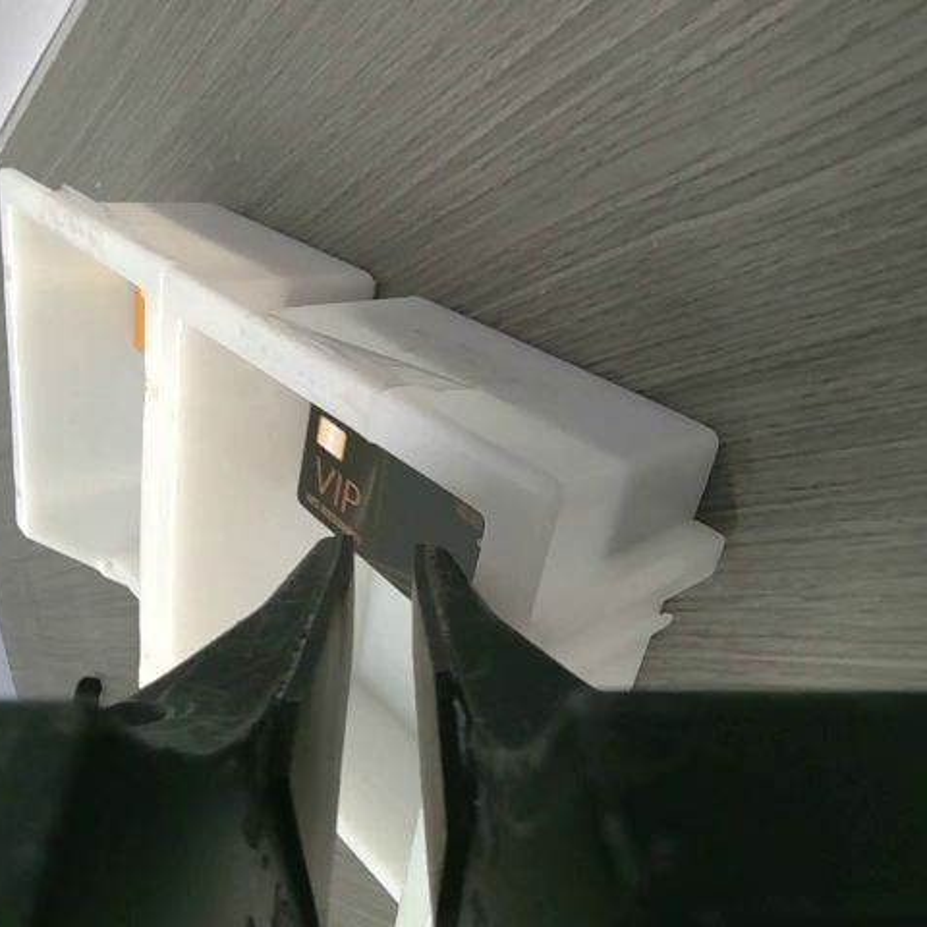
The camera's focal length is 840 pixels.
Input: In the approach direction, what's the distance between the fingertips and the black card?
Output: 44 mm
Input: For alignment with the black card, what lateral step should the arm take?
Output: 2 mm to the left
